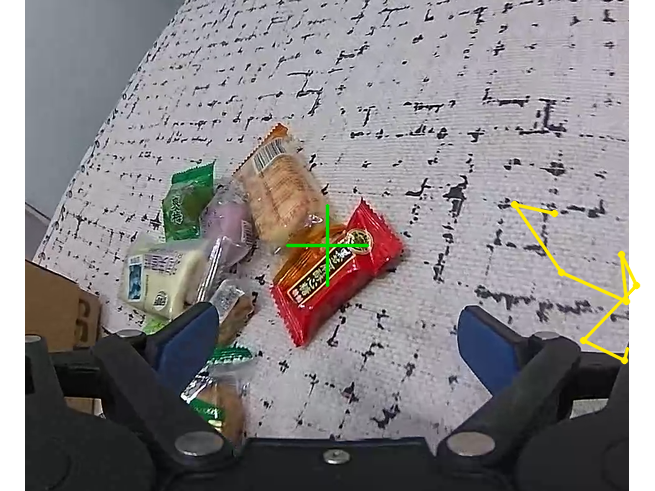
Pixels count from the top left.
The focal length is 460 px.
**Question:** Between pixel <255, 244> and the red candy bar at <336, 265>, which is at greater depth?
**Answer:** pixel <255, 244>

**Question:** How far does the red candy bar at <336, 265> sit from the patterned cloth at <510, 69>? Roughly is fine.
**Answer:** 14 cm

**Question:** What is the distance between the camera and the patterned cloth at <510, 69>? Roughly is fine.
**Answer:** 22 cm

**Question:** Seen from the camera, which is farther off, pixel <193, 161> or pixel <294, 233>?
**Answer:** pixel <193, 161>

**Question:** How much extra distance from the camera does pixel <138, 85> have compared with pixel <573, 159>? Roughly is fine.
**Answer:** 33 cm

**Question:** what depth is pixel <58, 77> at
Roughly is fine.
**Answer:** 122 cm

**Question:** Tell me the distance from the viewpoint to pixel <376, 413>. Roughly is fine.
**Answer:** 19 cm

